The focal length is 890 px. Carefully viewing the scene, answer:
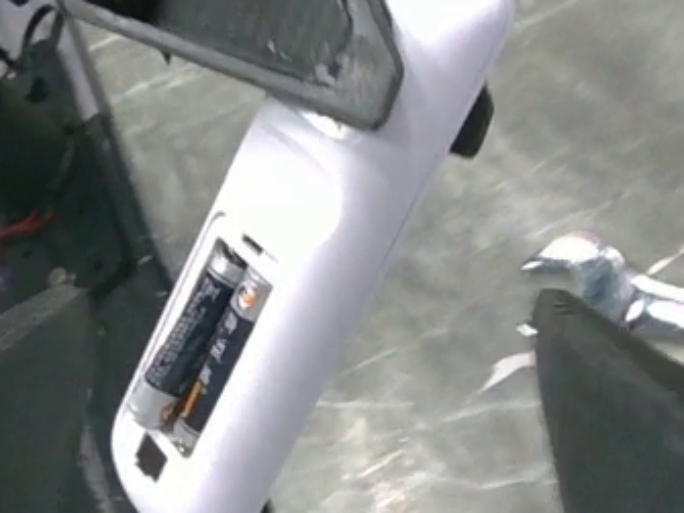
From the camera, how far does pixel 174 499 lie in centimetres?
19.4

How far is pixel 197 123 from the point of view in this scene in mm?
482

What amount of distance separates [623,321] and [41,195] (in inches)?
12.45

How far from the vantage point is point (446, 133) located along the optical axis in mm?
171

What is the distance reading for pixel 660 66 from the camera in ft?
1.206

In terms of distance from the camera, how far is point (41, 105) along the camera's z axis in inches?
20.85

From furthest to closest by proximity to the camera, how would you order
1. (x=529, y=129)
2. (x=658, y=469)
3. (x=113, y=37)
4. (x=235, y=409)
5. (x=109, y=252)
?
(x=113, y=37), (x=109, y=252), (x=529, y=129), (x=235, y=409), (x=658, y=469)

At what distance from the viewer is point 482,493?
1.111 ft

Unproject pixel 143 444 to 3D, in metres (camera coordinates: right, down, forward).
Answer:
(-0.044, 0.042, 0.201)

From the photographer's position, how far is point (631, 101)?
36.8cm

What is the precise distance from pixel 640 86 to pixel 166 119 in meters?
0.257

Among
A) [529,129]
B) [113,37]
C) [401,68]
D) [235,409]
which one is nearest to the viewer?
[401,68]

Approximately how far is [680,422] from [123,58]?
49.4cm

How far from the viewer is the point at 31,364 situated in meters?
0.121

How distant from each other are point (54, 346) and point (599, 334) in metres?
0.077

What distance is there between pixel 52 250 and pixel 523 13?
276 mm

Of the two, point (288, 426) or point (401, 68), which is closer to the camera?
point (401, 68)

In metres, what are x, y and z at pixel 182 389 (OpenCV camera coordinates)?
(-0.034, 0.028, 0.193)

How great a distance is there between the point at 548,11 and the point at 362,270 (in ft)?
0.887

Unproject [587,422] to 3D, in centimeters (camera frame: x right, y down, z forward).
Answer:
(3.2, 2.1, 11.7)

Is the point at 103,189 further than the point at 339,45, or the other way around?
the point at 103,189

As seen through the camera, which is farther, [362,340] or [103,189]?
[103,189]

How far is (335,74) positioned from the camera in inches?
6.38
